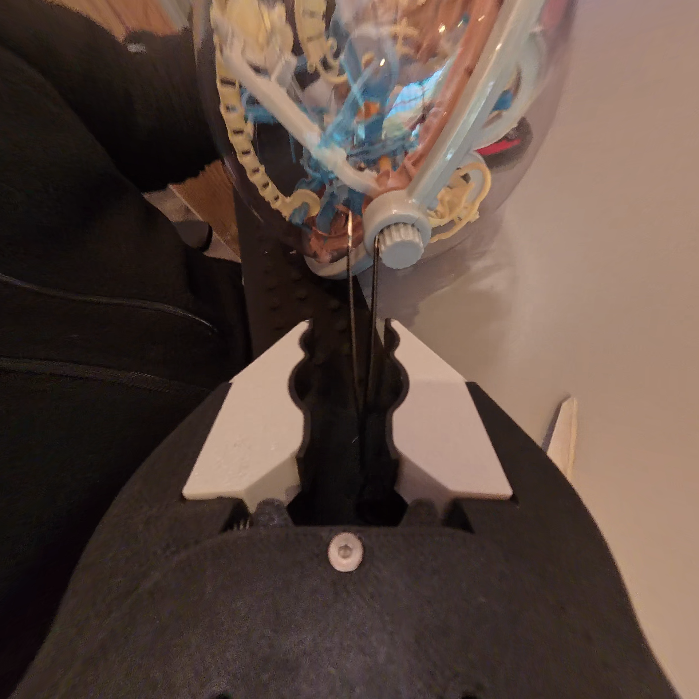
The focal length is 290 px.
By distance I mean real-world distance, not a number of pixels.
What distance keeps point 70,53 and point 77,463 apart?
335 mm

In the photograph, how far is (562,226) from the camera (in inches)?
8.61

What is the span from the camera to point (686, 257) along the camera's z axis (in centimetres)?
18.3

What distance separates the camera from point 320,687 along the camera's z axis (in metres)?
0.037

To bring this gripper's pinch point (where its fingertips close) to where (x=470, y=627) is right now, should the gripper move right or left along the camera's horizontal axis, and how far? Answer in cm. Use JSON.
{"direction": "right", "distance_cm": 1.7}

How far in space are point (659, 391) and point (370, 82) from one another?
8.34 inches

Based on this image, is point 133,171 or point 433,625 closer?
point 433,625

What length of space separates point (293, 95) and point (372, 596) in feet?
0.537

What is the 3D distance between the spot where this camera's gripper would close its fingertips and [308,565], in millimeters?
116

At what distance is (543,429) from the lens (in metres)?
0.172

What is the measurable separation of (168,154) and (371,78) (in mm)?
334

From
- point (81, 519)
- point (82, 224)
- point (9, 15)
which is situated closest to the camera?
point (81, 519)

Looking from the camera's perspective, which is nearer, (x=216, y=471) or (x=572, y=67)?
(x=216, y=471)

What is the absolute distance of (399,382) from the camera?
10.2 centimetres

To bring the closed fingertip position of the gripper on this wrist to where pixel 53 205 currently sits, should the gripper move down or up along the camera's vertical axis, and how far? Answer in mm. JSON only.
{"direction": "up", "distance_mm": 78}

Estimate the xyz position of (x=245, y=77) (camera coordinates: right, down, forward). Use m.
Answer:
(-0.040, -0.104, 0.112)

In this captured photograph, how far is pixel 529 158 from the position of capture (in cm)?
24.9

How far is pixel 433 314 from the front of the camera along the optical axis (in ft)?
0.733

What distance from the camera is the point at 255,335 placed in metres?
0.237

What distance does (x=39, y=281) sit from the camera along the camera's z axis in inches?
6.61

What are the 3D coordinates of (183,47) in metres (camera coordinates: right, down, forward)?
(-0.169, -0.307, 0.298)

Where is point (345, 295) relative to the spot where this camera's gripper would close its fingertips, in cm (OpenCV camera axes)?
(-0.4, -2.9, 8.3)

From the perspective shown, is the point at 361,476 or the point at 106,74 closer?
the point at 361,476

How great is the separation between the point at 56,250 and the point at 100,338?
6.1 centimetres

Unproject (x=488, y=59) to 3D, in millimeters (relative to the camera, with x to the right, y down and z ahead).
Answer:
(45, -94, 95)

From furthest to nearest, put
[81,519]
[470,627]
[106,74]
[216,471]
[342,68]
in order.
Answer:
[106,74] → [81,519] → [342,68] → [216,471] → [470,627]

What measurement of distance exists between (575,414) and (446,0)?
0.197m
